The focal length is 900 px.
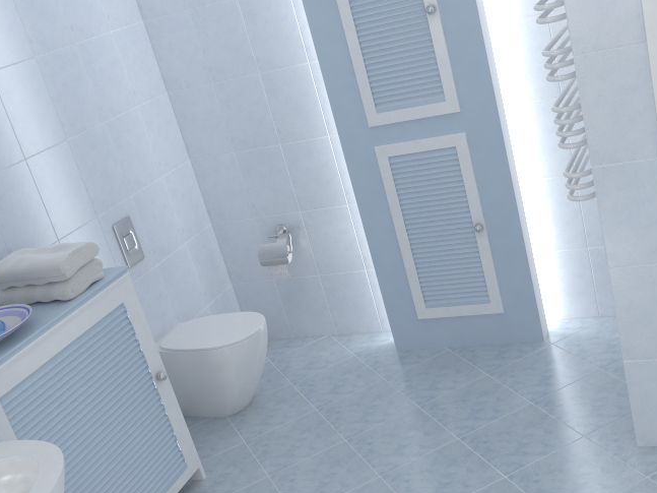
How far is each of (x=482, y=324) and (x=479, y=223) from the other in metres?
0.49

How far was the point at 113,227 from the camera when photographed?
387cm

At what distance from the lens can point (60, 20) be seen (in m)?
3.74

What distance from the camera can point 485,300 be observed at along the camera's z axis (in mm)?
3876

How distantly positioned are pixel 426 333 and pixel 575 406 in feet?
3.01

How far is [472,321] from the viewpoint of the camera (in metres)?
3.95

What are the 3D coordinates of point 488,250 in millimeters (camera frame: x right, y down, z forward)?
(678, 17, 3778)

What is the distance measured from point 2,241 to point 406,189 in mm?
1602

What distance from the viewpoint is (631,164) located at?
261 cm

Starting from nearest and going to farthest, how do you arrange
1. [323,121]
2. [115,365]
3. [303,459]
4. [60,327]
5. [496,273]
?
1. [60,327]
2. [115,365]
3. [303,459]
4. [496,273]
5. [323,121]

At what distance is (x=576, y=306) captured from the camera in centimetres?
395

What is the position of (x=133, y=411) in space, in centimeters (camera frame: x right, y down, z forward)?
(-70, 59, 324)

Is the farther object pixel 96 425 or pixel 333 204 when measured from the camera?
pixel 333 204

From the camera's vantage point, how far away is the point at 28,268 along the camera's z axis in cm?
307

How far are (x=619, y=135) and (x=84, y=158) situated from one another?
219 cm

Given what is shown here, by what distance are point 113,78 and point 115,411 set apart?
61.0 inches

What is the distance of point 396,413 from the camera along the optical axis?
3.63 metres

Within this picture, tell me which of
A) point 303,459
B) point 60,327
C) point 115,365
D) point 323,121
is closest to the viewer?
point 60,327

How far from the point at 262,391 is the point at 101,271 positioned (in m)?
1.21

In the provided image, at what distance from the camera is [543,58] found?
3.59 metres

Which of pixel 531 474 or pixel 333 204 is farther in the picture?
pixel 333 204

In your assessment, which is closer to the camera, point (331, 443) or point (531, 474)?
point (531, 474)

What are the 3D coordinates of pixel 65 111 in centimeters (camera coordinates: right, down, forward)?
(-105, -54, 370)
